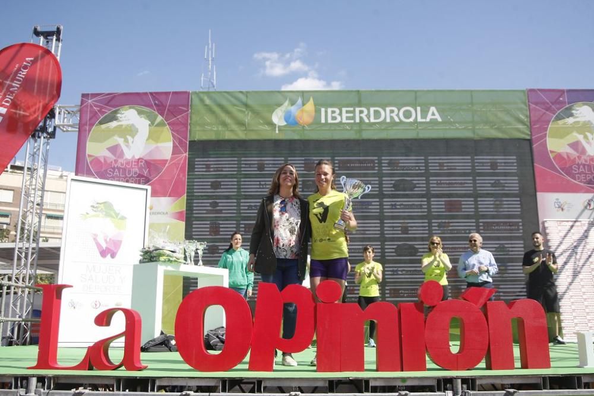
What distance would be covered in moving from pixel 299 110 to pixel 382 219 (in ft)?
9.05

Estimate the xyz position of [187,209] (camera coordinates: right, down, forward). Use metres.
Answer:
(-2.14, 0.22, 9.98)

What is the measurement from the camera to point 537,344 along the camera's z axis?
371 centimetres

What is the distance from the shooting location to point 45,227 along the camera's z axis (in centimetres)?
4066

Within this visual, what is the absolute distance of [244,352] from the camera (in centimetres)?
331

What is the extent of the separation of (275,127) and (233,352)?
290 inches

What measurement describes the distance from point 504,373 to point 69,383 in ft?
9.04

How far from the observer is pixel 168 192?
33.1 feet

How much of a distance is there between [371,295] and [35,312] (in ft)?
55.5

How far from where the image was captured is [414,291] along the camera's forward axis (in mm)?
9648

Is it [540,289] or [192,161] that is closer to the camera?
[540,289]

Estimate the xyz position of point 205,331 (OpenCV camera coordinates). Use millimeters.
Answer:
(-1233, 1807, 6914)

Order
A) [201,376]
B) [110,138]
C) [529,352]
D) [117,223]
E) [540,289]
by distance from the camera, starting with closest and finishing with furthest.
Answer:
1. [201,376]
2. [529,352]
3. [540,289]
4. [117,223]
5. [110,138]

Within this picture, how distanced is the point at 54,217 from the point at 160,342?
130 ft

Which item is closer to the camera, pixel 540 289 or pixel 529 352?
pixel 529 352

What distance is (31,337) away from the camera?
33.3 feet

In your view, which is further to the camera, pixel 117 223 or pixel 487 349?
pixel 117 223

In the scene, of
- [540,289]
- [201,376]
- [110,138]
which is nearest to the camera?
[201,376]

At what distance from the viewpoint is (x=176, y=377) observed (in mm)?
3074

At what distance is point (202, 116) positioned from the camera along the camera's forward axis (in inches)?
409

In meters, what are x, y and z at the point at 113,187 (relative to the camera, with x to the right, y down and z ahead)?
(-3.16, -0.18, 8.80)

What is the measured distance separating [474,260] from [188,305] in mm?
3830

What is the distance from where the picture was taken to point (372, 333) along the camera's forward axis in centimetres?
711
